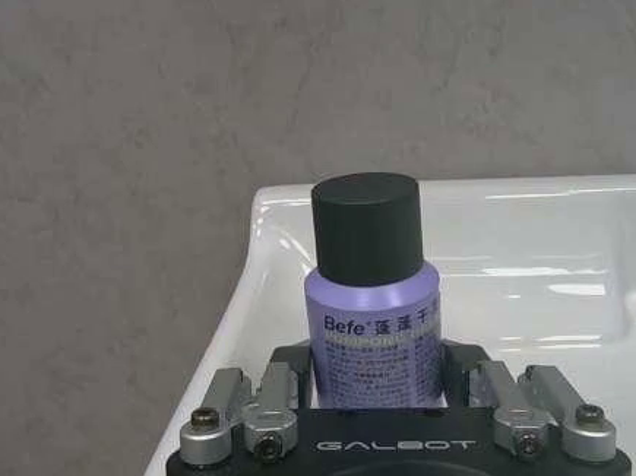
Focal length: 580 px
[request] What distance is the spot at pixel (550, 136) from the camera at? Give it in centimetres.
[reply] It's about 34.3 cm away.
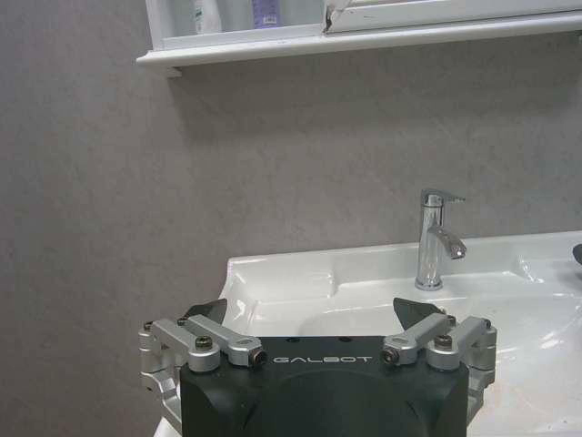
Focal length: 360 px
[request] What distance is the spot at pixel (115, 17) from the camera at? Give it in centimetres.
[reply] It's about 64.2 cm away.
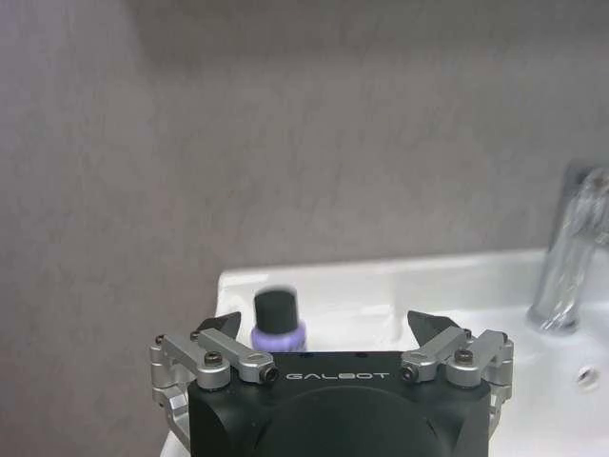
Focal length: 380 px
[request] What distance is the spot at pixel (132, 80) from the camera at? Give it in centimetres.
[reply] It's about 40.6 cm away.
